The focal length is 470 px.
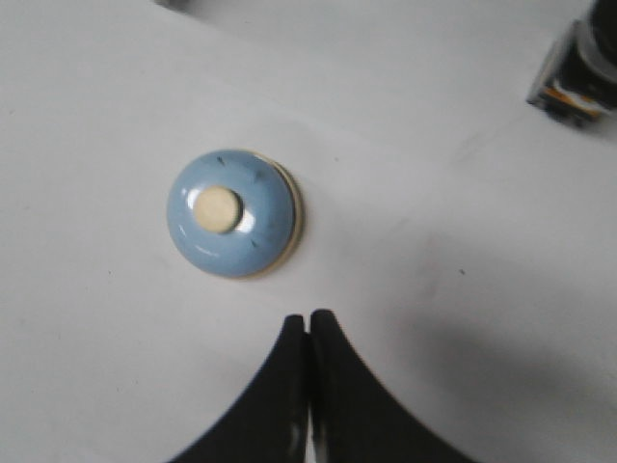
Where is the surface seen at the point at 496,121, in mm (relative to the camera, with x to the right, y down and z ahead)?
(94, -49, 236)

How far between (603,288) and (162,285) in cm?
21.6

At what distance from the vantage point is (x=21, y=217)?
0.845 feet

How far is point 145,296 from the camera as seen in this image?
24.8 cm

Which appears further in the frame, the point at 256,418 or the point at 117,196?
the point at 117,196

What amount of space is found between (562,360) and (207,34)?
24.1 centimetres

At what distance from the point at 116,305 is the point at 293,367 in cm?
18.9

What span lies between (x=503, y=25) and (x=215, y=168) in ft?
0.52

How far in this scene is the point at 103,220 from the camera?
0.829 feet

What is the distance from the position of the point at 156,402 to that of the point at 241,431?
7.80 inches

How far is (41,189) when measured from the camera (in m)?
0.26

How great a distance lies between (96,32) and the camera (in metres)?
0.26

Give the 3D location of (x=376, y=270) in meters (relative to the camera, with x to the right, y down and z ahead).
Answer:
(0.036, 0.025, 0.237)

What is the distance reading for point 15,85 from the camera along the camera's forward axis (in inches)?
10.34

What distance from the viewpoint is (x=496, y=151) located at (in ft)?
0.77

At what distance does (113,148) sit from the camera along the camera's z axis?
0.838 feet

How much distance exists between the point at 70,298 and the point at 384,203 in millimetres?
171

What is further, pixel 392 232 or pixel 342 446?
pixel 392 232

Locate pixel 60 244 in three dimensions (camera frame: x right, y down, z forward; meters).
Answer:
(-0.130, 0.013, 0.254)

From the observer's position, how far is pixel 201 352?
0.797 feet
